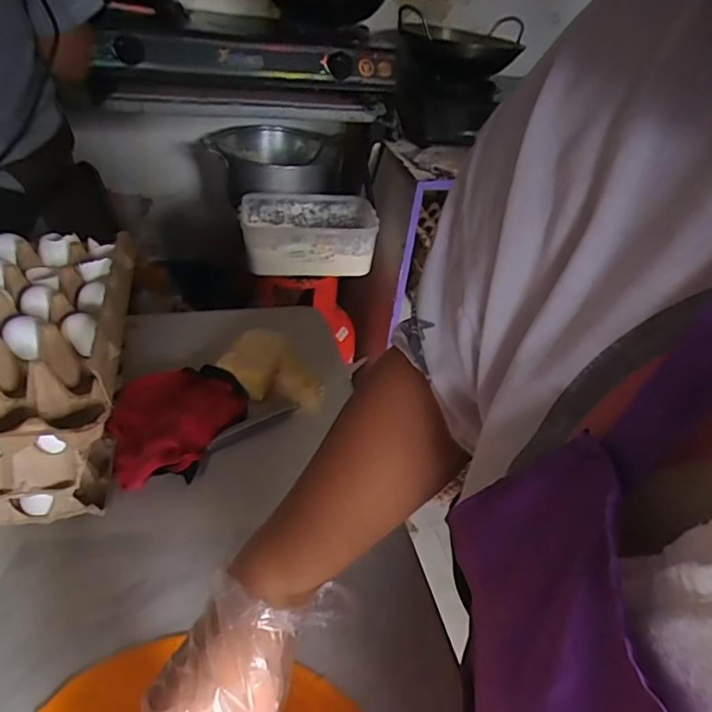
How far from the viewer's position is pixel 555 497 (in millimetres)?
191

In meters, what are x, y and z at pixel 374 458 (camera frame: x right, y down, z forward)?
(0.012, 0.066, 0.346)

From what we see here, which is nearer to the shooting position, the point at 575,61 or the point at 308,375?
the point at 575,61

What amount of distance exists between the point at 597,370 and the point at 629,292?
0.103 ft

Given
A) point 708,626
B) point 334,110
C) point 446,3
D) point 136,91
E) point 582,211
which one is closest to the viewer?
point 708,626

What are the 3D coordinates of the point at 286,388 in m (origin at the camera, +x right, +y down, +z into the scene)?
(-0.081, 0.038, 0.626)

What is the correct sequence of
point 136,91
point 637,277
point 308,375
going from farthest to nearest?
1. point 136,91
2. point 308,375
3. point 637,277

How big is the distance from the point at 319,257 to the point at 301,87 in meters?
0.346

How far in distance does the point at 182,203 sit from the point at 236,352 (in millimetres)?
1202

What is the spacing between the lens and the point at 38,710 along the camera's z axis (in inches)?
14.81

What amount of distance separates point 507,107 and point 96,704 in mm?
464

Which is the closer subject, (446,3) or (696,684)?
(696,684)

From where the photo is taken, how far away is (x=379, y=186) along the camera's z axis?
1.317 m

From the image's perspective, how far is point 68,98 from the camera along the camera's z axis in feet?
3.353

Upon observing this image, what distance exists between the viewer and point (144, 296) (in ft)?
4.654

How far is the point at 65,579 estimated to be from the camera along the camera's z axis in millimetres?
457

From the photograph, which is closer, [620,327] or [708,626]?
[708,626]

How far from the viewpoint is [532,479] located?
0.207 meters

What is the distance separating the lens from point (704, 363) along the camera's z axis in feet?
0.518

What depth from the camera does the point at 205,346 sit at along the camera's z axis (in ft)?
2.407

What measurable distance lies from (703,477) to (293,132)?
154.3cm

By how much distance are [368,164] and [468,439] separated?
3.689 ft

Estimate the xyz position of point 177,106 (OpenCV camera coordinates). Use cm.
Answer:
(-35.9, -50.1, 110.8)
